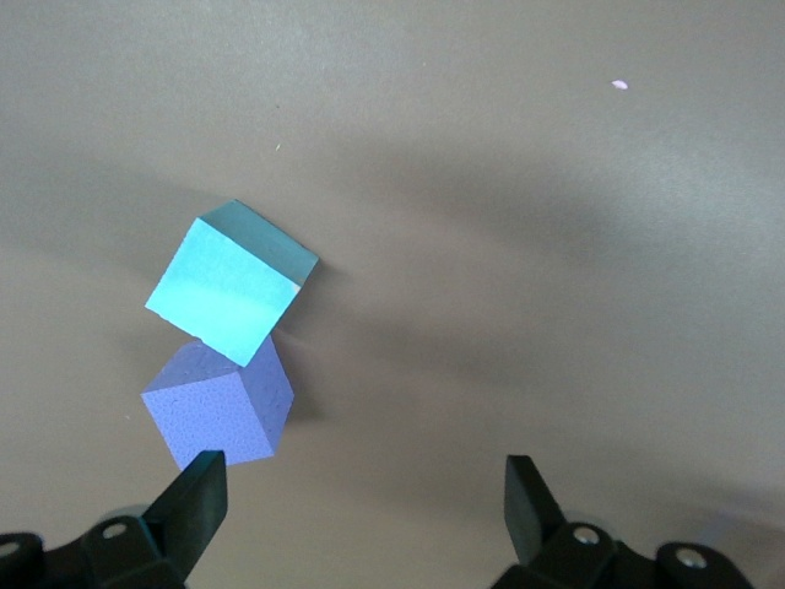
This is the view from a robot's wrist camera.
The approach-axis offset between the TCP and the purple block at (209, 404) is 4.0 inches.
Lining the jaws up with the light blue block at (236, 273) requires a translation of 2.8 inches to the left and 2.7 inches up.
The lateral correction needed for the purple block at (209, 404) is to the left.
The forward distance from the fingertips along the gripper's pointing direction to the light blue block at (236, 273) is 3.3 inches.
